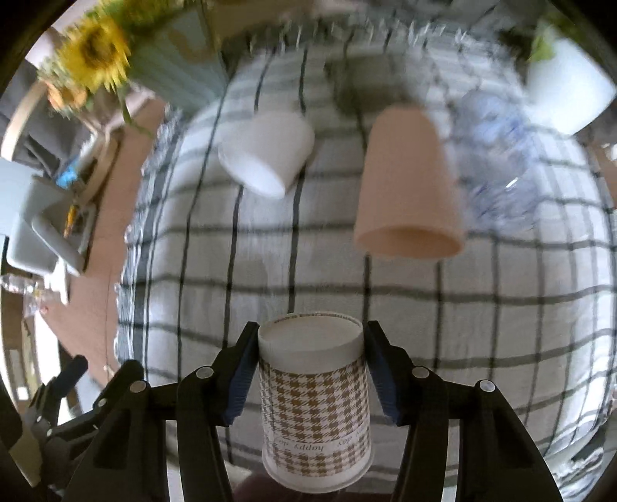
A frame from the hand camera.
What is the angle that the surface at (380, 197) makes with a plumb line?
55 deg

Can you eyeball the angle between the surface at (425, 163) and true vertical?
81 deg

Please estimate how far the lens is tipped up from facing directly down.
20 deg

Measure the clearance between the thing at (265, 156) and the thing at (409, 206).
50 mm

